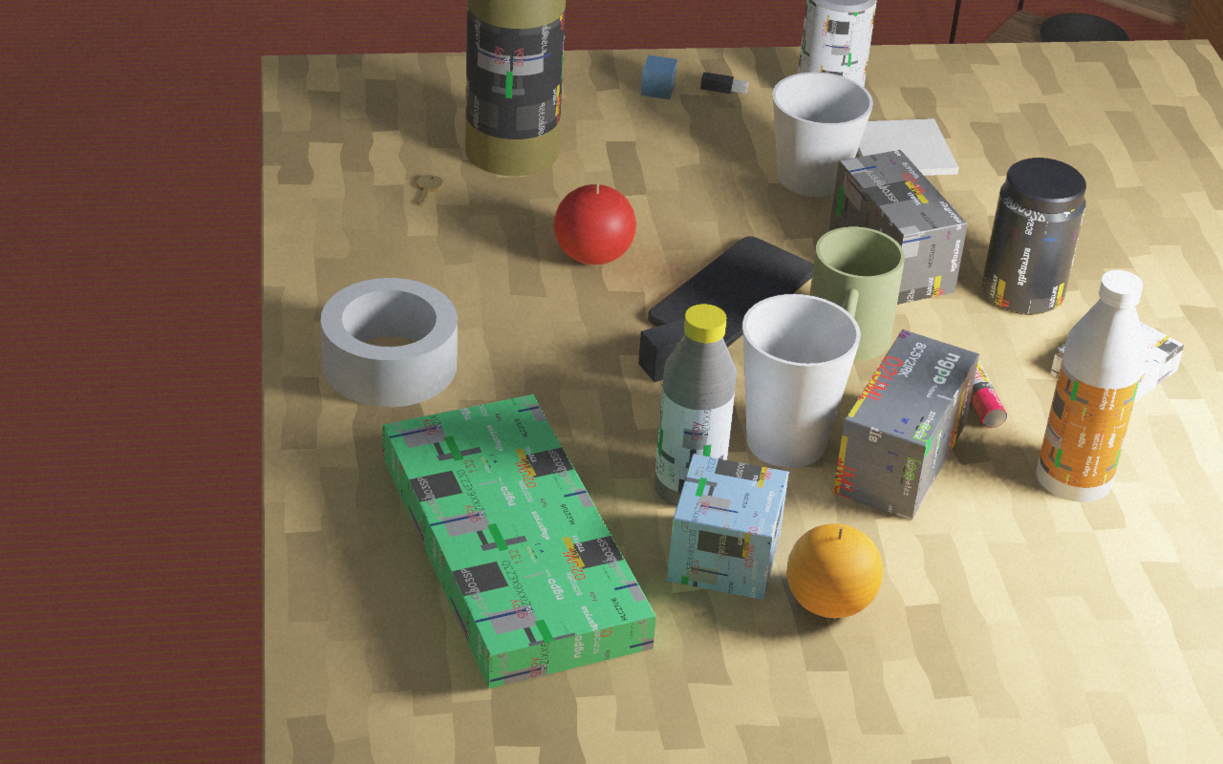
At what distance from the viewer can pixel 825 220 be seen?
1.988m

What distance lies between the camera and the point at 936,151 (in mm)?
2076

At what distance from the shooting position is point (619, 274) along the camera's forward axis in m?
1.905

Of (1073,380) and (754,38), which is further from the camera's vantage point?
(754,38)

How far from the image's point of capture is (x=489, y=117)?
1.983m

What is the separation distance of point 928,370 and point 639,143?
0.484m

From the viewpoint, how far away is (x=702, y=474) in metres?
1.607

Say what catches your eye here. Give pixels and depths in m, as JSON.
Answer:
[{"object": "battery", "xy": [987, 400], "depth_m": 1.762}, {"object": "box", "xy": [727, 526], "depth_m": 1.564}]

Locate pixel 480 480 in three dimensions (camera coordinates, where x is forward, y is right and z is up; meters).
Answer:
(1.632, -0.098, -0.074)

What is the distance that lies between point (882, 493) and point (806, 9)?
1.981 feet

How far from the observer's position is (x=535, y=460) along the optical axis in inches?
65.09

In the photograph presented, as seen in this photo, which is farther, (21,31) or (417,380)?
(21,31)

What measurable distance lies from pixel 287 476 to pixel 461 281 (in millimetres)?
289

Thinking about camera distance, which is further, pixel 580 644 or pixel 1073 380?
pixel 1073 380

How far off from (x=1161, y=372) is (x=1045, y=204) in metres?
0.170

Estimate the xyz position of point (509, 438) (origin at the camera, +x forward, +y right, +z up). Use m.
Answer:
(1.672, -0.078, -0.044)

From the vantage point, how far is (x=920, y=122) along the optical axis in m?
2.115

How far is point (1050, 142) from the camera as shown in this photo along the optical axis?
2113mm
